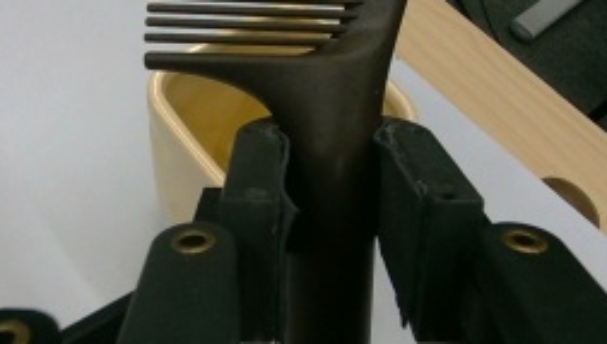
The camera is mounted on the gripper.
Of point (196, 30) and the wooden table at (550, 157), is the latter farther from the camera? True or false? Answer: true
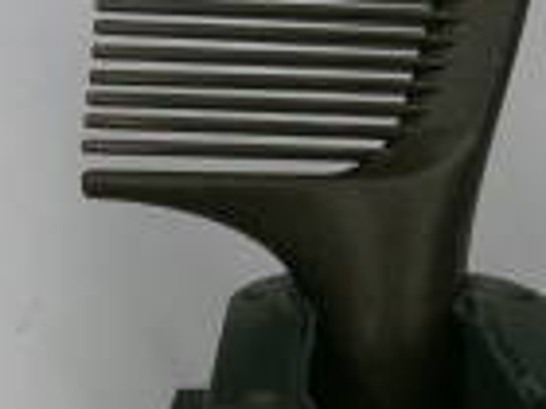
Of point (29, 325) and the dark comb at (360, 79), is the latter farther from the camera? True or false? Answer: false
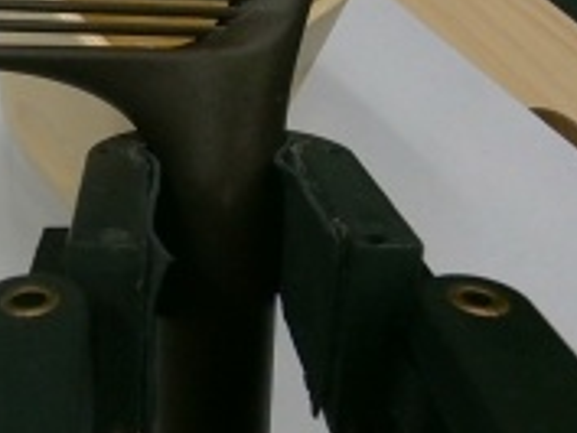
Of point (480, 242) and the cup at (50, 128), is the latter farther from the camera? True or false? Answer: false
